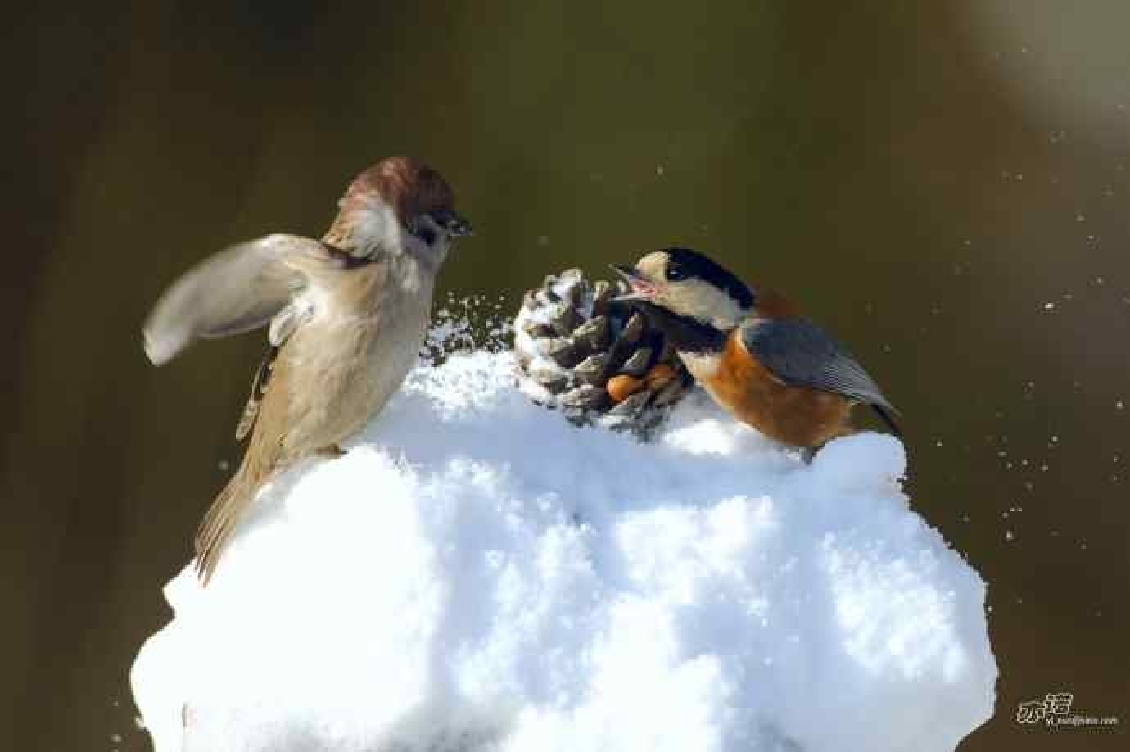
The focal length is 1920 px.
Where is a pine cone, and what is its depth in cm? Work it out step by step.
Position in the image: (595, 356)
Edges: (523, 303), (668, 408)
Span in pixels = sqrt((668 - 523)^2 + (408 - 303)^2) = 179 px
True span ≈ 5.0 cm
Depth = focal length * true span / span in pixels = 1920 * 5.0 / 179 = 53.6 cm
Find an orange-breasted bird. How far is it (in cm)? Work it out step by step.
Position in the image: (754, 349)
Edges: (613, 267), (898, 434)
Span in pixels = sqrt((898 - 613)^2 + (434 - 267)^2) = 330 px
True span ≈ 10.1 cm
Depth = focal length * true span / span in pixels = 1920 * 10.1 / 330 = 58.8 cm
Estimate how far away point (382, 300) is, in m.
0.506
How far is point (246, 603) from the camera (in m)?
0.456
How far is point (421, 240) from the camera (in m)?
0.515
